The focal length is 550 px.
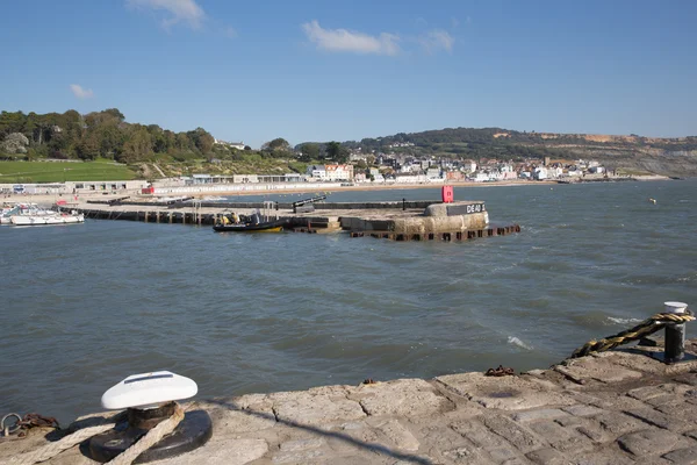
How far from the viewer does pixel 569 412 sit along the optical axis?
493 centimetres

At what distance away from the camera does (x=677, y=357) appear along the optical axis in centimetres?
622

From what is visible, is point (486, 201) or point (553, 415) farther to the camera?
point (486, 201)

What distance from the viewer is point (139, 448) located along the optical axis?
385cm

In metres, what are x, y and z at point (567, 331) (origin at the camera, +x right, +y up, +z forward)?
(4.49, -2.03, 11.18)

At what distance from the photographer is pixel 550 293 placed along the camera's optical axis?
14875mm

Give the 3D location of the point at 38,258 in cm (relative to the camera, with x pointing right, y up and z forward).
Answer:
(-1411, -119, 2488)

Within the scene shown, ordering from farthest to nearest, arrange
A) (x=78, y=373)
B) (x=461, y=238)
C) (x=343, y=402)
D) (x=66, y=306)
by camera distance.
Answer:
(x=461, y=238), (x=66, y=306), (x=78, y=373), (x=343, y=402)

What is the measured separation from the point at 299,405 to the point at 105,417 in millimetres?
1759

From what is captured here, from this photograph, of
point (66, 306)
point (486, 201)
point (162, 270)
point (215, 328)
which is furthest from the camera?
point (486, 201)

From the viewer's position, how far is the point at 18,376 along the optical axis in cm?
929

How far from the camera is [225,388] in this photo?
8406 mm

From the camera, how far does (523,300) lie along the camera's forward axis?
14094 millimetres

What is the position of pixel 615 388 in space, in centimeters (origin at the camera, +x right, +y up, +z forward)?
(272, -160, 558)

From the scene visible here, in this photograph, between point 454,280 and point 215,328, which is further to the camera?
point 454,280

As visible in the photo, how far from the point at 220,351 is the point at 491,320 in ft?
19.3

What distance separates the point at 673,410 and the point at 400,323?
23.4 feet

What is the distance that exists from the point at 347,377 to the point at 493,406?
13.1ft

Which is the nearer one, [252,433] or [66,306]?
[252,433]

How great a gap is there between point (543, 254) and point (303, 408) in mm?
19553

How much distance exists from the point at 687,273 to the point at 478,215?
13.6 meters

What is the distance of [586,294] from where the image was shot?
48.1 ft

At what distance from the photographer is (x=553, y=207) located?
5775 cm
